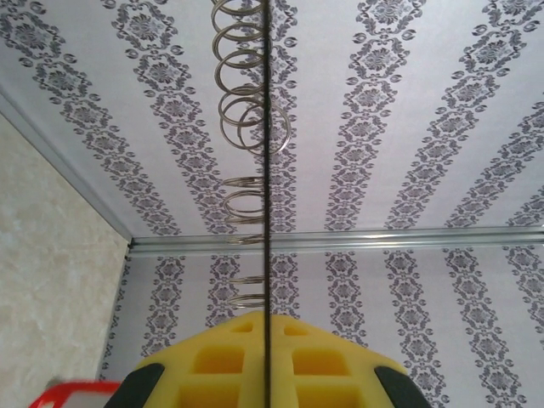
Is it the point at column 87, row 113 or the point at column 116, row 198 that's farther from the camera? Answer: Of the point at column 87, row 113 and the point at column 116, row 198, the one sitting further away is the point at column 116, row 198.
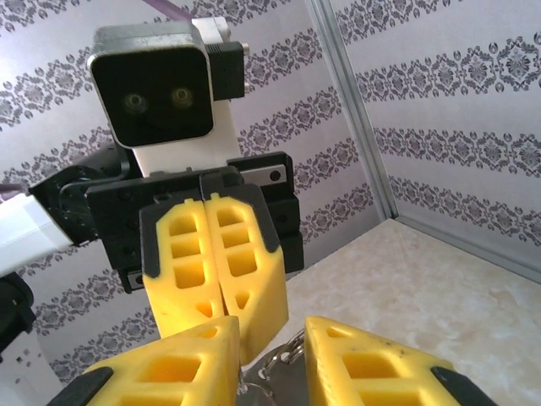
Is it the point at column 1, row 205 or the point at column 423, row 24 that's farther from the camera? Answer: Of the point at column 1, row 205 and the point at column 423, row 24, the one sitting further away is the point at column 423, row 24.
